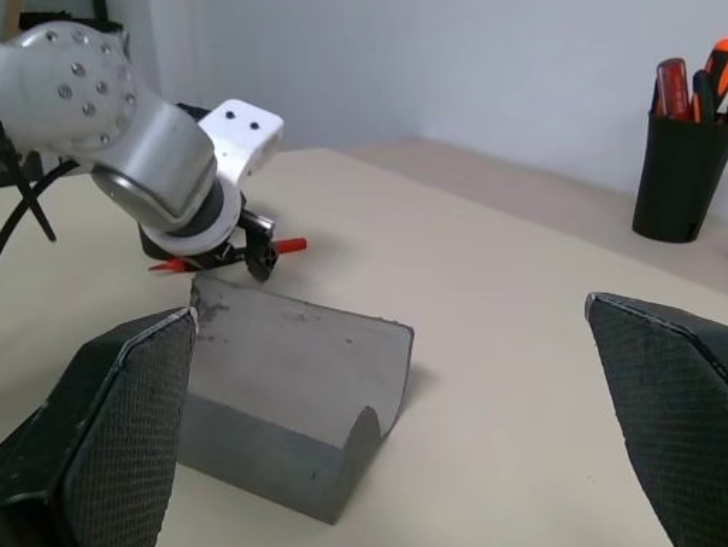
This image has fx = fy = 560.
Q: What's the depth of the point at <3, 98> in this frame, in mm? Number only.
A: 240
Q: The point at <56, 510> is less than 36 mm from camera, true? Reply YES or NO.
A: NO
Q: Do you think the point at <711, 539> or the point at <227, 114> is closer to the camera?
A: point at <711, 539>
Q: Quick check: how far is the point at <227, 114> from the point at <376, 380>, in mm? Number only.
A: 227
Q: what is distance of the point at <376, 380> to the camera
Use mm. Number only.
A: 316
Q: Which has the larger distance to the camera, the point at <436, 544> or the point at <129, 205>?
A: point at <129, 205>
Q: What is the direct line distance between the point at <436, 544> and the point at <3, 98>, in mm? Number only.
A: 268
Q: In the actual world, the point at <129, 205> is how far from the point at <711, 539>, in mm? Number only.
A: 302
